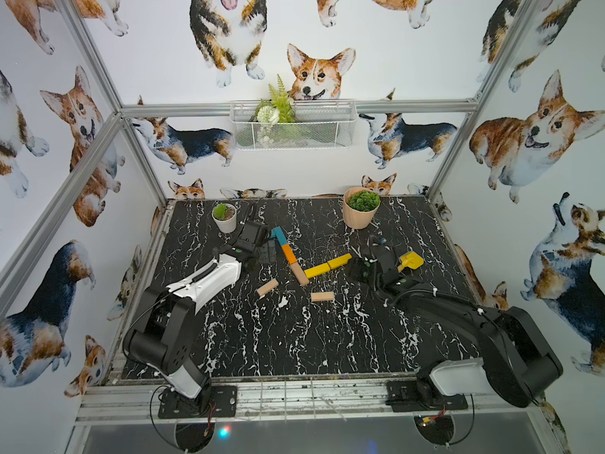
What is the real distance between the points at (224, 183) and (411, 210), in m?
0.818
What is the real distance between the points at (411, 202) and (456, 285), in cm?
40.5
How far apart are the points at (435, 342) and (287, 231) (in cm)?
61.7
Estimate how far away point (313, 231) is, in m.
1.128
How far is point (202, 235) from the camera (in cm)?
112.6
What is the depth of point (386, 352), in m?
0.836
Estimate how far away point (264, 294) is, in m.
0.954
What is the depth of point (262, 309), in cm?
92.2
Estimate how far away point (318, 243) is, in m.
1.098
